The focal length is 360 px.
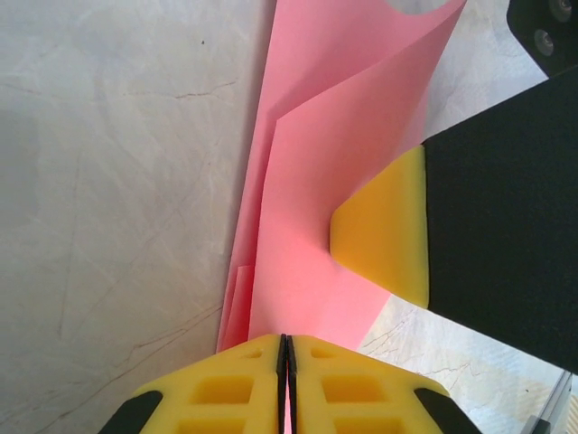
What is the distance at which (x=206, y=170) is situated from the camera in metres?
0.086

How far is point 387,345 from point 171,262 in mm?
112

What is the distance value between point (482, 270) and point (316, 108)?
66 millimetres

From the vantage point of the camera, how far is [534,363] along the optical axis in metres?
0.374

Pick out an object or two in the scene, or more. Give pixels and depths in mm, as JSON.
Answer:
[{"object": "layered paper", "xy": [317, 181], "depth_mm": 112}]

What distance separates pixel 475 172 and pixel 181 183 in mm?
63

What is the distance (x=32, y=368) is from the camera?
66 millimetres

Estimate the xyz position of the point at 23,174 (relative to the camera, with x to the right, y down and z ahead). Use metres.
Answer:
(-0.046, -0.008, 0.062)

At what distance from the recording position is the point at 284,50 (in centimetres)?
9.8

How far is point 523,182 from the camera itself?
6.4cm

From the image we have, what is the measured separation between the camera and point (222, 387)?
7.0cm

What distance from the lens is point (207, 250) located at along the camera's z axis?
8.9 centimetres

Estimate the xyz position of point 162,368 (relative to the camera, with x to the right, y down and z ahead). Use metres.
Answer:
(-0.029, 0.036, 0.083)

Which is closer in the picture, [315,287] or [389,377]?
[389,377]

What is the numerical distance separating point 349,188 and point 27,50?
93mm

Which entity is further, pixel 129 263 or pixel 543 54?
pixel 543 54

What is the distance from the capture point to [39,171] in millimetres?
63

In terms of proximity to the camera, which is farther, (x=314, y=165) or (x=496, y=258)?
(x=314, y=165)
